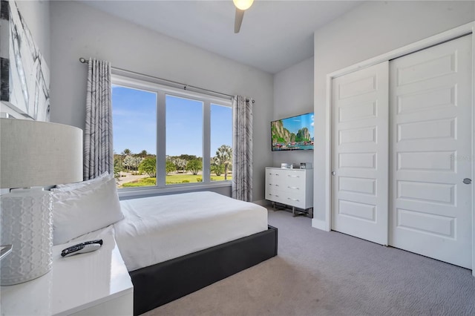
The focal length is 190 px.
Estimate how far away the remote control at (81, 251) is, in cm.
101.4
